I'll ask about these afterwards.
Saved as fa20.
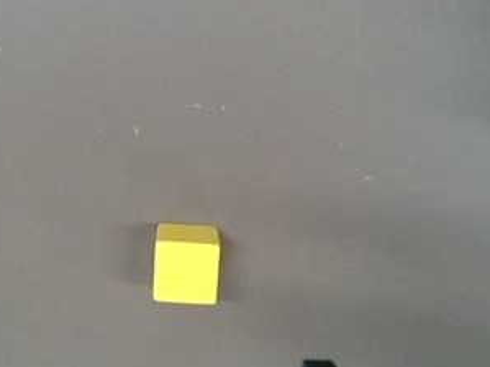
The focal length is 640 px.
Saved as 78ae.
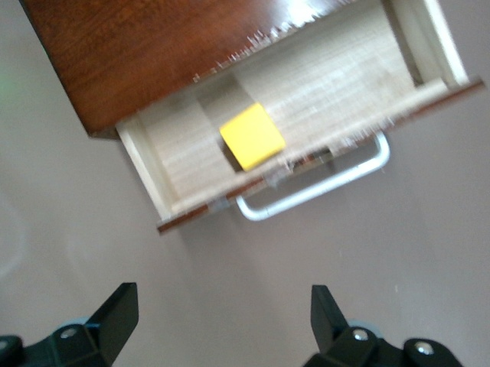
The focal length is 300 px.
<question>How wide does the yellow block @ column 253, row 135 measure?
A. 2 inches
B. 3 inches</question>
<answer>A. 2 inches</answer>
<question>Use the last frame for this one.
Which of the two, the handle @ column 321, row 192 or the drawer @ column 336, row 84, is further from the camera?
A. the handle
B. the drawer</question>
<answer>A. the handle</answer>
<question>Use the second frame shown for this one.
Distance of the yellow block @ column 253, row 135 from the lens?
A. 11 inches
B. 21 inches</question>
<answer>A. 11 inches</answer>
